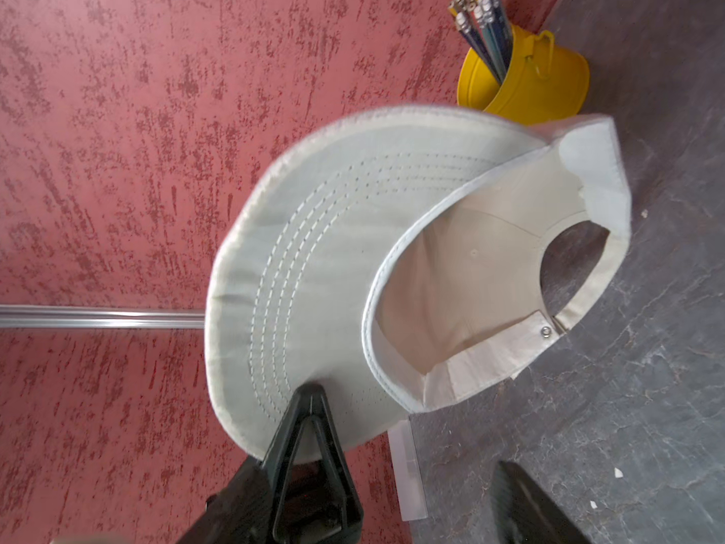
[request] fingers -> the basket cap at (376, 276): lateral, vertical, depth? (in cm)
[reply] Estimate: 0.1 cm to the left, 2.3 cm up and 8.1 cm forward.
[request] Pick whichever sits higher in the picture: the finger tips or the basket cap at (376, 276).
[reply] In the picture, the basket cap at (376, 276) appears higher than the finger tips.
